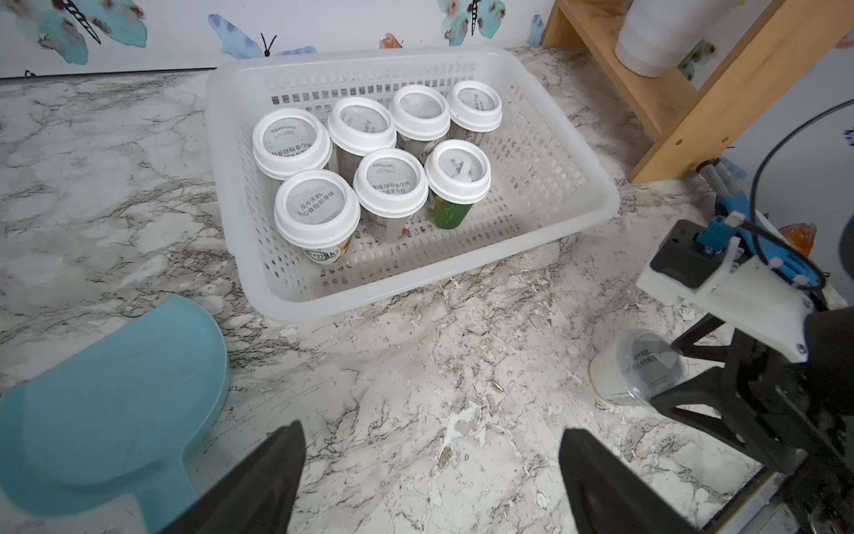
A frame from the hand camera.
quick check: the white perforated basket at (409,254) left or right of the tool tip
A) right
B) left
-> B) left
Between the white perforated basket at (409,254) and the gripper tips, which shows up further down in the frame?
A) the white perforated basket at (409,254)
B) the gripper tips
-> B) the gripper tips
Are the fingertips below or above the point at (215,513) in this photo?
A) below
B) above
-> B) above
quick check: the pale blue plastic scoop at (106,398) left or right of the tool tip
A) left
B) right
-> A) left
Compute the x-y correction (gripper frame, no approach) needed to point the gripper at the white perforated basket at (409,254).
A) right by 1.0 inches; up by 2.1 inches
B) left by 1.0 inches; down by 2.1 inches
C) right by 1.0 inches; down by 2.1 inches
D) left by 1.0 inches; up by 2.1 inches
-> B) left by 1.0 inches; down by 2.1 inches
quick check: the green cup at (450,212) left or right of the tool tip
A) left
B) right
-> B) right
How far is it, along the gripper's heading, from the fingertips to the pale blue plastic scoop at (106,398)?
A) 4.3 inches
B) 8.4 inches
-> A) 4.3 inches
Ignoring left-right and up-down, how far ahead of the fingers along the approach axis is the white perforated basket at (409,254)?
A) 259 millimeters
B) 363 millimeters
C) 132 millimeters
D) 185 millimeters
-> A) 259 millimeters
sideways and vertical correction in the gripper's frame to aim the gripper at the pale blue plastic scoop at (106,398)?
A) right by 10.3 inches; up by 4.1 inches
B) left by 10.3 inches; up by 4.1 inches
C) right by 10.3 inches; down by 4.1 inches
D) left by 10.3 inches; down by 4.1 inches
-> D) left by 10.3 inches; down by 4.1 inches
